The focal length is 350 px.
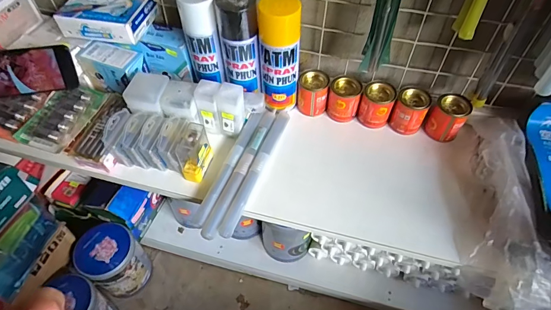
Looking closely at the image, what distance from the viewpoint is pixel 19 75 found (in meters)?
0.583

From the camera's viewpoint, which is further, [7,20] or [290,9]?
[7,20]

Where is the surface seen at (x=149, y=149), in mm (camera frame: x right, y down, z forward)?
(-198, -9, 545)

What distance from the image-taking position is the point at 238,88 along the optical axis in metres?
0.568

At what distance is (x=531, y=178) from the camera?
0.504m

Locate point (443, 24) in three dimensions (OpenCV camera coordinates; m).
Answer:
(0.275, -0.214, 0.567)

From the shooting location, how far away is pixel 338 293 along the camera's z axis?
789 mm

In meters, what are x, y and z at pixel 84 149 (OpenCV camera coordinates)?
(-0.317, -0.009, 0.578)

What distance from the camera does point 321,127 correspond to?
0.650m

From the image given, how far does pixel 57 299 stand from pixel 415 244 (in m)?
0.477

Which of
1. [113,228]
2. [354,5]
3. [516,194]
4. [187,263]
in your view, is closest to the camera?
[516,194]

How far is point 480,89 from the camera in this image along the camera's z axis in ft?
1.838

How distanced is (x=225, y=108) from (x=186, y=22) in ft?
0.489

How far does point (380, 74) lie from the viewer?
2.188 feet

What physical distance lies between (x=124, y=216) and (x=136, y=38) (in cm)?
36.2

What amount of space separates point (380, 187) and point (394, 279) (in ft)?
0.926

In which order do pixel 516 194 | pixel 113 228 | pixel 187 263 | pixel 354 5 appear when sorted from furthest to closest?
1. pixel 187 263
2. pixel 113 228
3. pixel 354 5
4. pixel 516 194

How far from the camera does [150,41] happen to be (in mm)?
629

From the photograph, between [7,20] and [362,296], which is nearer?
[7,20]

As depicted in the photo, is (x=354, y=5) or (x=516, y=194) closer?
(x=516, y=194)

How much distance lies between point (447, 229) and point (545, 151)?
0.201m

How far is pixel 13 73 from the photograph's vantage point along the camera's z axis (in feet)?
1.904

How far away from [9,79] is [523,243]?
0.816m
